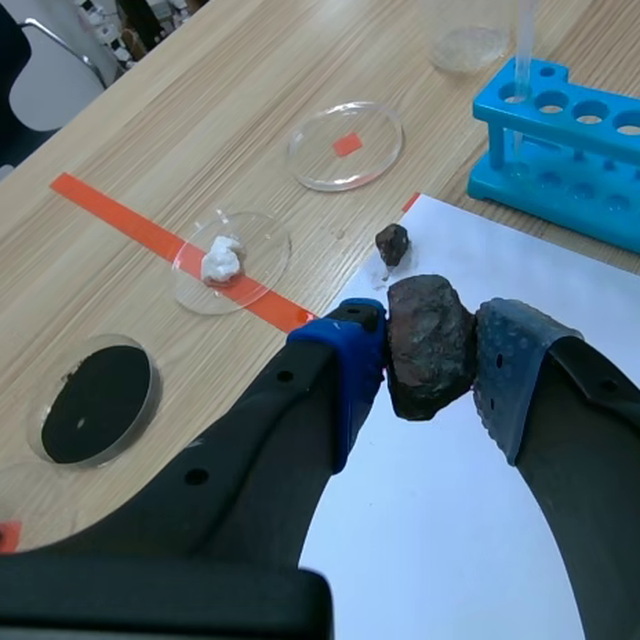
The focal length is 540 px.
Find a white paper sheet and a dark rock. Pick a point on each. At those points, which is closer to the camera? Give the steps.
White paper sheet: pixel (433, 546), depth ≈ 25.6 cm
Dark rock: pixel (433, 340), depth ≈ 13.8 cm
Compare the depths: 13.8 < 25.6
Closer to the camera: dark rock
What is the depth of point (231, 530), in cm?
7.3
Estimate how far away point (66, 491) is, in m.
0.317
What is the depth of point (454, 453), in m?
0.277
